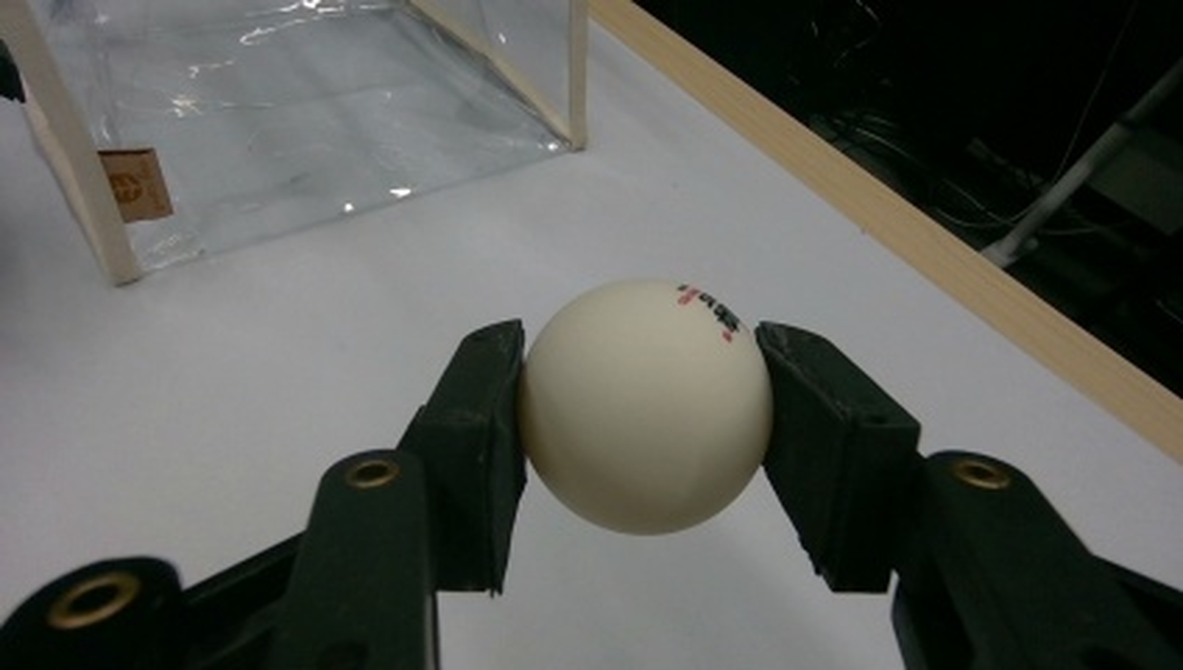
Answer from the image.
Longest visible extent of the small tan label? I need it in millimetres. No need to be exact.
It comes to about 28mm.
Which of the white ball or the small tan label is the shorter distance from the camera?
The white ball is closest.
